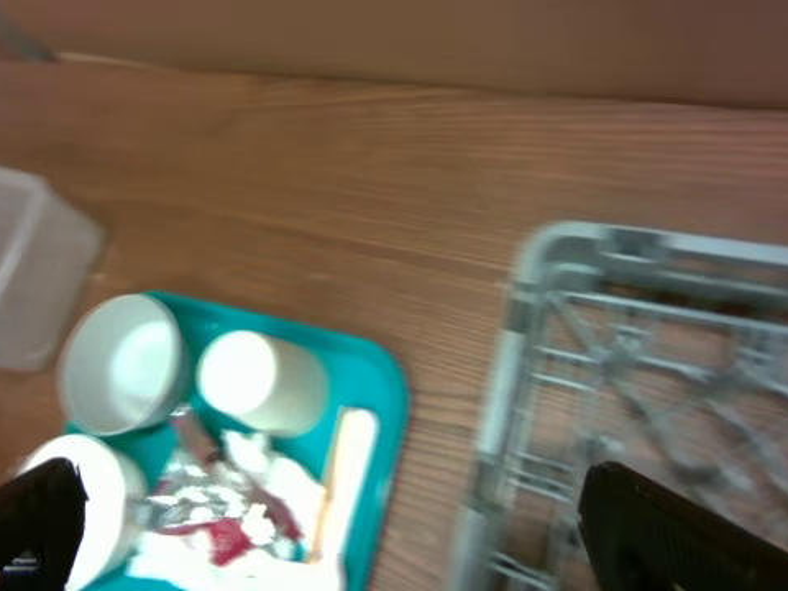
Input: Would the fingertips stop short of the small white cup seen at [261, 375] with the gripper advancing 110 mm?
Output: yes
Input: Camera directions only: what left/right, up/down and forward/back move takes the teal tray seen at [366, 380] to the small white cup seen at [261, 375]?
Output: 73 mm left / 13 mm up / 62 mm back
